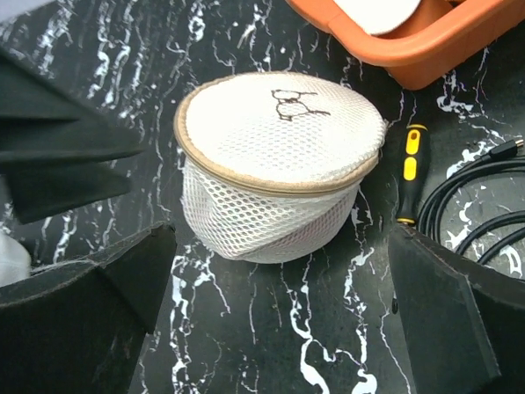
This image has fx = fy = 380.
Query: On which side, left or right, of the fingers is the orange bin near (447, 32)?
Result: right
Query: Teleop check — nudging the hand 210 mm forward, would it still be short of the laundry bag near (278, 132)?
Result: no
Query: Exercise: find the lateral displacement from the fingertips to the laundry bag. In millimeters, please.
Result: left: 5
Query: Along the gripper's forward direction, how far do the fingertips have left to the orange bin in millimeters? Just the number.
Result: 152
